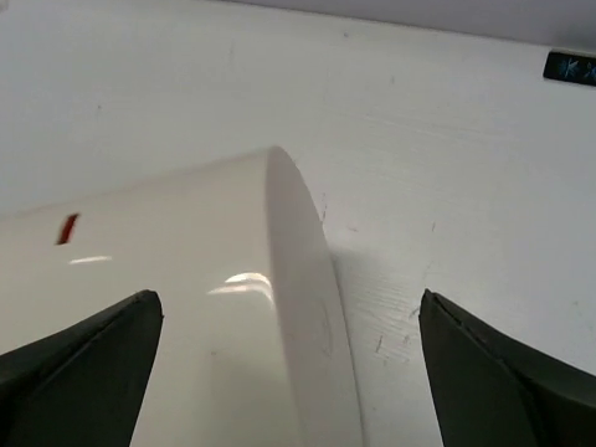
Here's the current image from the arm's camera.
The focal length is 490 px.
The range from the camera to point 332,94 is 52 cm.
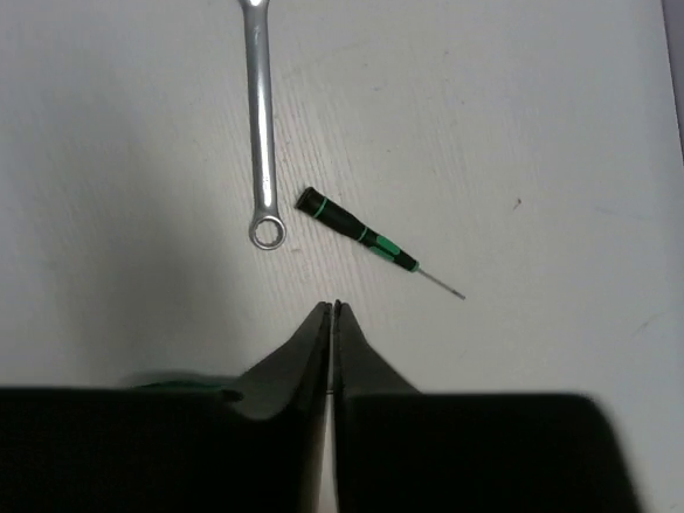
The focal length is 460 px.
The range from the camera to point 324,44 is 31 cm.
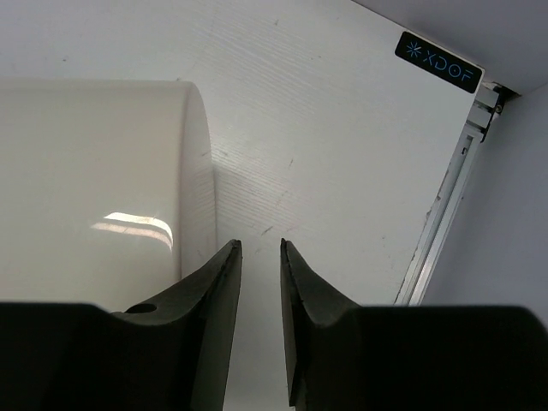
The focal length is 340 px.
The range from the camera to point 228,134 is 37 cm.
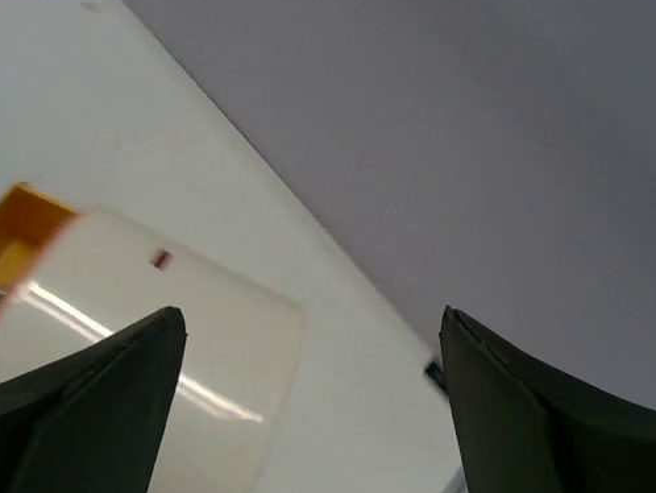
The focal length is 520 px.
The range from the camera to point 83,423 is 9 cm.
